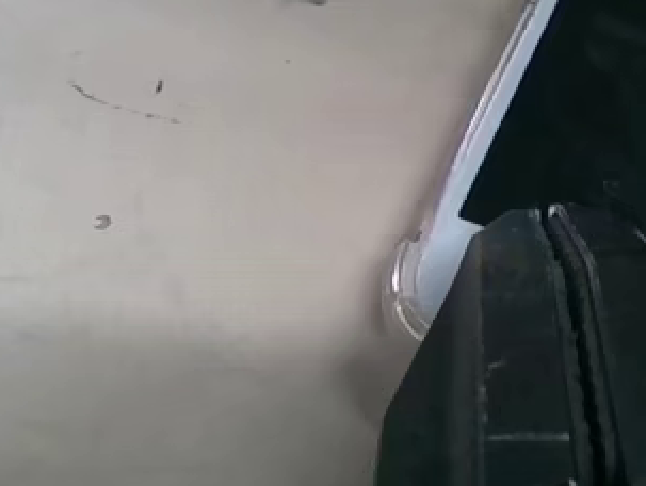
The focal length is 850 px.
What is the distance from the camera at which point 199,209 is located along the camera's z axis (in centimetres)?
11.4

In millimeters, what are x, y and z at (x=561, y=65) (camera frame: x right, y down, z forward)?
(34, -26, 118)

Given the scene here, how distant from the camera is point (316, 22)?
0.13 meters

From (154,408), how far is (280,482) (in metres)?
0.02

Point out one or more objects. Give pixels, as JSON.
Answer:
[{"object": "clear plastic phone case", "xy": [414, 301]}]

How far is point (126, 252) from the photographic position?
0.11 meters

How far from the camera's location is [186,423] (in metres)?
0.10

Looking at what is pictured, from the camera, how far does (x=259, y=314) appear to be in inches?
4.14

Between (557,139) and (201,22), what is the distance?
0.192 ft

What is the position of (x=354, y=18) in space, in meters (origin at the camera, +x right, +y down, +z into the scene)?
(0.005, -0.035, 0.130)

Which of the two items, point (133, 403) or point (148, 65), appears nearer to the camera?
point (133, 403)

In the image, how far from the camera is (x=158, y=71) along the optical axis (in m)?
0.13

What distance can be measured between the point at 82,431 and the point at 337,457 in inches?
1.17

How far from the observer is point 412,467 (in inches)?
2.42

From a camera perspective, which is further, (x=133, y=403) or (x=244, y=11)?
(x=244, y=11)

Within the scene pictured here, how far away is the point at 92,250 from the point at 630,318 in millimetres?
70

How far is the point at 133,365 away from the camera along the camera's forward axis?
0.10 m
